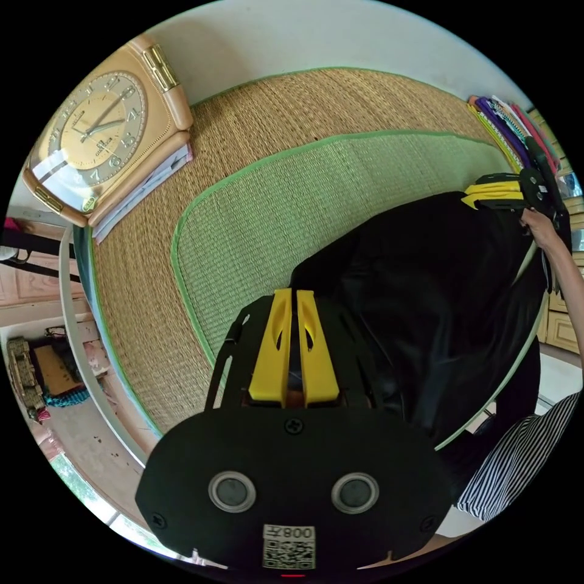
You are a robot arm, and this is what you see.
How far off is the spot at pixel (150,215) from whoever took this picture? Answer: Approx. 21.9 cm
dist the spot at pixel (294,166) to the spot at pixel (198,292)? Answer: Approx. 23.3 cm
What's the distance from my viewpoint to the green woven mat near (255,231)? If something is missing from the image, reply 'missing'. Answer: Approx. 21.9 cm
